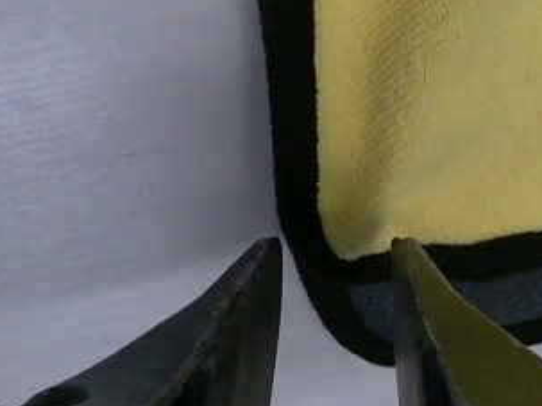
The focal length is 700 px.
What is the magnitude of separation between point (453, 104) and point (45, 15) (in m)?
0.087

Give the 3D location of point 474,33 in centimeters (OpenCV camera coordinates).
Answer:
(4.3, -3.6, 14.1)

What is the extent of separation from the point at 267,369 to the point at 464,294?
0.077 meters

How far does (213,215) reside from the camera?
16.8 centimetres

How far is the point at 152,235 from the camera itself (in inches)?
6.65

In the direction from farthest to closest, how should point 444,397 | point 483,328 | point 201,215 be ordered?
point 201,215, point 483,328, point 444,397

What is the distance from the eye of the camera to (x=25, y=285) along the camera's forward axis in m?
0.172

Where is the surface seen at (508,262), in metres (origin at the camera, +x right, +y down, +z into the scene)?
(0.062, 0.016, 0.179)

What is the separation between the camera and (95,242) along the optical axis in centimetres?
16.8

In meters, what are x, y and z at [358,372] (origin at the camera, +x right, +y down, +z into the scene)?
(0.025, 0.047, 0.197)

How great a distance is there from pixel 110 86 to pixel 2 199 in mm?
35

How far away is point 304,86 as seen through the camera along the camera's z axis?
144mm

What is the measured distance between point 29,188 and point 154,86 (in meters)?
0.036

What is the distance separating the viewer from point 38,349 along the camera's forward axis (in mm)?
180

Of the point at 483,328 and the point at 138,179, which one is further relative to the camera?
the point at 138,179

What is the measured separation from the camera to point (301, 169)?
153 millimetres

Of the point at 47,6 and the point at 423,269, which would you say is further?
the point at 47,6

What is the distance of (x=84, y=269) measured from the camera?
17.1cm

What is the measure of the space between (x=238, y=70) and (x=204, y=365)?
8.2cm

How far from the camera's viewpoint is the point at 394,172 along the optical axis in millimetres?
160

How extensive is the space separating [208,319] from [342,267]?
7.4cm

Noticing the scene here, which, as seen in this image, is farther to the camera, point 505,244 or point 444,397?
point 505,244

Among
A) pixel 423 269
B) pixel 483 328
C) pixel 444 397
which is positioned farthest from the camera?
pixel 423 269
